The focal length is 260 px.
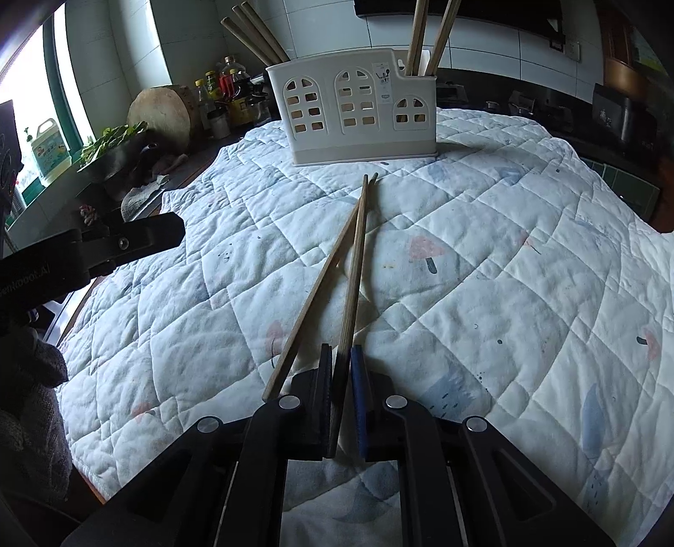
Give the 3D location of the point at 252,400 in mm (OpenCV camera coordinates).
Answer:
(-44, 66, 121)

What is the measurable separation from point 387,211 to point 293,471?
0.648 ft

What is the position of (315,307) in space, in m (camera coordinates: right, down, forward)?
(-0.013, 0.020, 0.155)

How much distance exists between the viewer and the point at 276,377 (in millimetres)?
125

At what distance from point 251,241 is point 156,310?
0.10 meters

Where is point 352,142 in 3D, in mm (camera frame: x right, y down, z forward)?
(19, -159, 289)

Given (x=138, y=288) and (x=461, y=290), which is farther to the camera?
(x=138, y=288)

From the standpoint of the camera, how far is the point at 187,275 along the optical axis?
20.6cm

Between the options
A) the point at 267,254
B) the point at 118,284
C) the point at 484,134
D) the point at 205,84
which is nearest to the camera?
the point at 267,254

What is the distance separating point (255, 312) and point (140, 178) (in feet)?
2.53

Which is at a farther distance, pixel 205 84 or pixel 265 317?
pixel 205 84

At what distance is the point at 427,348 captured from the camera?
0.12m

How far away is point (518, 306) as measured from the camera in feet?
0.43

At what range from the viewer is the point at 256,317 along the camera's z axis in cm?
15.9

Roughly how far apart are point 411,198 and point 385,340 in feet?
0.48

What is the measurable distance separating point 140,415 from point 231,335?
0.09m

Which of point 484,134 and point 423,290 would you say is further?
point 484,134

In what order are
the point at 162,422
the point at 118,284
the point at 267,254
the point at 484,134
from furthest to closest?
the point at 484,134 > the point at 118,284 > the point at 267,254 > the point at 162,422

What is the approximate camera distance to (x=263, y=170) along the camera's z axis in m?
0.34

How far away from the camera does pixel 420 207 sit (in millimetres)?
213

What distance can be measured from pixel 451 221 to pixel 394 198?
58 mm

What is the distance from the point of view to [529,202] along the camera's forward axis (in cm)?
20.2

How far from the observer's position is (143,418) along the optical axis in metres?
0.11
